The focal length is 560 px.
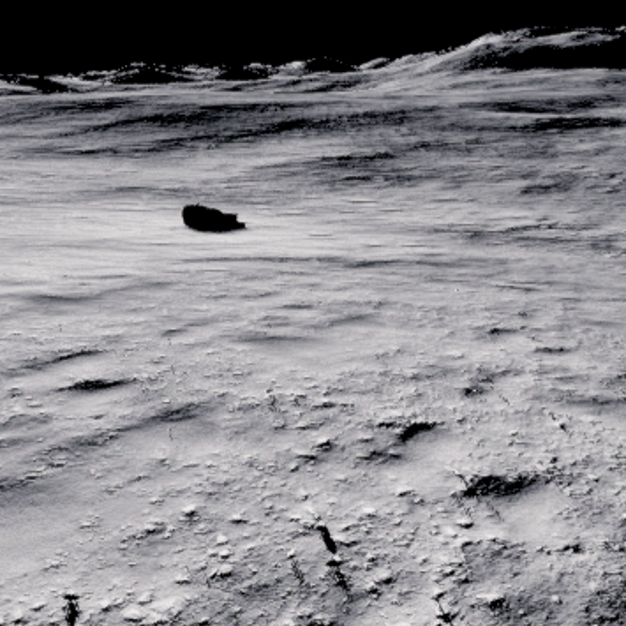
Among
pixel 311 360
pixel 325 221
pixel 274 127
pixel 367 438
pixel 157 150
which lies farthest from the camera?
pixel 274 127

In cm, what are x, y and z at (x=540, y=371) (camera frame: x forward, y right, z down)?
(685, 288, 74)

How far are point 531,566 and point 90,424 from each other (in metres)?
3.83

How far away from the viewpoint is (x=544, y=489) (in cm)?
410

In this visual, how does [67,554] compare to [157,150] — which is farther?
[157,150]

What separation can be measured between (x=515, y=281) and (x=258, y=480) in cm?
1060

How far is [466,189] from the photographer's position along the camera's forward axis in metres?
34.1

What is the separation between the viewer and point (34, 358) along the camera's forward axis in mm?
6715

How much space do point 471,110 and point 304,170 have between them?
47053 millimetres

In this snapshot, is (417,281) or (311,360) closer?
(311,360)

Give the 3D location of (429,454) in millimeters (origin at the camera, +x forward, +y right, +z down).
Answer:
(4614, 990, 1190)

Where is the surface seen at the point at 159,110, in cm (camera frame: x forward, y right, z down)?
(7668, -1935, -2595)

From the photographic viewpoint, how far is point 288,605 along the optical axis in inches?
120

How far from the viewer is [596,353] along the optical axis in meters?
7.70

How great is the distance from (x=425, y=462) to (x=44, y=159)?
5102 cm

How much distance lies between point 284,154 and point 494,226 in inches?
1198

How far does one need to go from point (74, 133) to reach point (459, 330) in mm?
64390

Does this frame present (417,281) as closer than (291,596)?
No

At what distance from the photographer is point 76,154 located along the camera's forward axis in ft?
169

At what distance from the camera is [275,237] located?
18712mm

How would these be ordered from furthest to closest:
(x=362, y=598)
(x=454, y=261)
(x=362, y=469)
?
(x=454, y=261), (x=362, y=469), (x=362, y=598)

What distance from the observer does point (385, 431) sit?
5.02 metres

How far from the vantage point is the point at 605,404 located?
19.0 ft
